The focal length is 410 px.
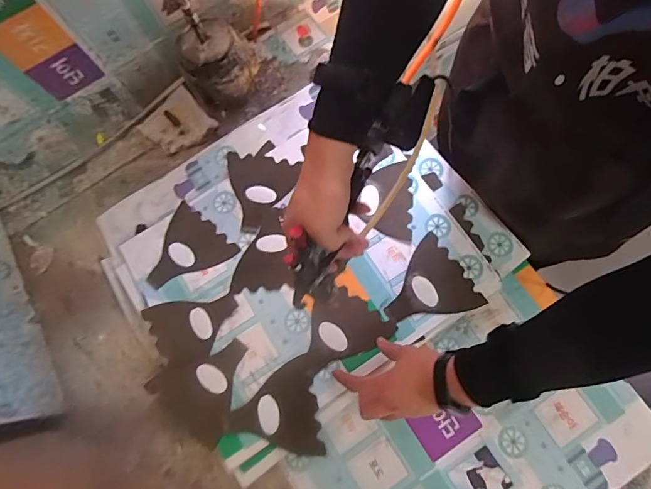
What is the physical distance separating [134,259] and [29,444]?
0.273m

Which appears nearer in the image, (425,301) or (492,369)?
(492,369)

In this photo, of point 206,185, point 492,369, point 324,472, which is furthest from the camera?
point 206,185

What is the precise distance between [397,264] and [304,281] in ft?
0.708

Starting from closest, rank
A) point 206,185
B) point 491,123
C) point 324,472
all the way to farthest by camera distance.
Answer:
point 491,123 < point 324,472 < point 206,185

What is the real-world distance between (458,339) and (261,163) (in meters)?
0.411

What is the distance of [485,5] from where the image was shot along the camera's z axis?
0.490 metres

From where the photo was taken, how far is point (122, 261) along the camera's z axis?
0.665 meters

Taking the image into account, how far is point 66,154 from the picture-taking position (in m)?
0.727

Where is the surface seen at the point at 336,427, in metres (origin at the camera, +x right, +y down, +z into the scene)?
(0.017, 0.253, 0.570)

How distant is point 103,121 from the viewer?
2.374 ft

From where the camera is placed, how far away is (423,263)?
0.604m

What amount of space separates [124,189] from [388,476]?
1.995 ft

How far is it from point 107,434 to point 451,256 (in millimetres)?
554

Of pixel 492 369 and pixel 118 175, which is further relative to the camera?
pixel 118 175

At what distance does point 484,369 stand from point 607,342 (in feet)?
0.388

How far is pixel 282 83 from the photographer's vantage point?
73.2cm

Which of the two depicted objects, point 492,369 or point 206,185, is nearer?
point 492,369

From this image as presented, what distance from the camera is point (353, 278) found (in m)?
0.609

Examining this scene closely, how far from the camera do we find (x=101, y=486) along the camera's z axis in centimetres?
50.6

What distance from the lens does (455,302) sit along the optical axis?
22.96 inches

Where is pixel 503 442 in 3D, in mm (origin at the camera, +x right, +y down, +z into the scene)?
(244, 269, 545)

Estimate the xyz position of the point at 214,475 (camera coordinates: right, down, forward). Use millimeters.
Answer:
(-147, 309, 562)
